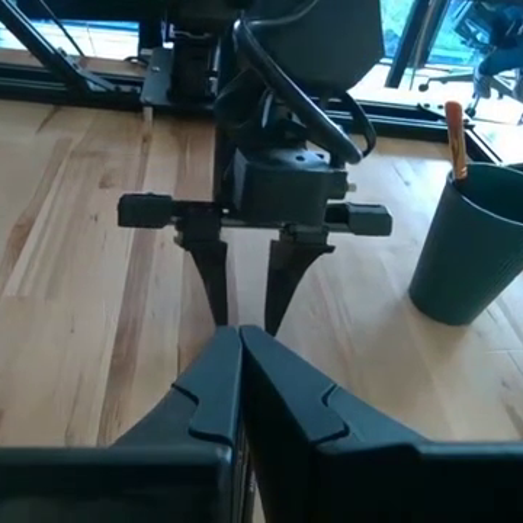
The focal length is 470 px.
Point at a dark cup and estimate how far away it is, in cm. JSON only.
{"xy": [484, 241], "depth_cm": 31.0}
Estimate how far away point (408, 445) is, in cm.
3.7
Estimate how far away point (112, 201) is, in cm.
44.9
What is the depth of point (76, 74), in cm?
57.7
